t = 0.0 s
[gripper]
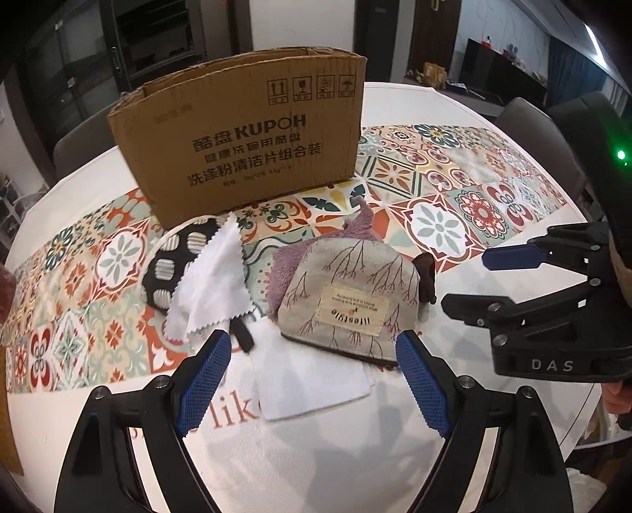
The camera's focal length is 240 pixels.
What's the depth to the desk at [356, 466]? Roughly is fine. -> about 13 centimetres
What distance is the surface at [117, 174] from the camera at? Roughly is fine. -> about 33 centimetres
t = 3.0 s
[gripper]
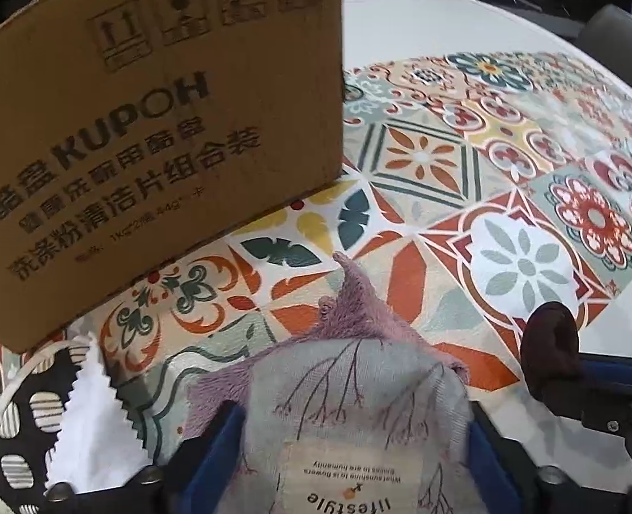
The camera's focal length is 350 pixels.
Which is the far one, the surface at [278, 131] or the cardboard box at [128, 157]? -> the surface at [278, 131]
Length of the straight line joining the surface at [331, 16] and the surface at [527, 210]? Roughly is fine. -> about 16 centimetres
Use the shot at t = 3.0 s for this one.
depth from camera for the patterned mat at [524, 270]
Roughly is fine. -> about 17 centimetres
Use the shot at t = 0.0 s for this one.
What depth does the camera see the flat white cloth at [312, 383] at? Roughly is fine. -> about 16 centimetres
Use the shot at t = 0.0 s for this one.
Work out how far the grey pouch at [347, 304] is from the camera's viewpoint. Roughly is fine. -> about 16 centimetres
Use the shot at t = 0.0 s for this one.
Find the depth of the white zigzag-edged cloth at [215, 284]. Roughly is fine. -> about 18 centimetres
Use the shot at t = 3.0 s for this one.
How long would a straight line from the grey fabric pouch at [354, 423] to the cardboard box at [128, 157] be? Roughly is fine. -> about 13 centimetres
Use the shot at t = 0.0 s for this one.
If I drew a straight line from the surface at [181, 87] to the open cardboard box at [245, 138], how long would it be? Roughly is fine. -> about 8 centimetres
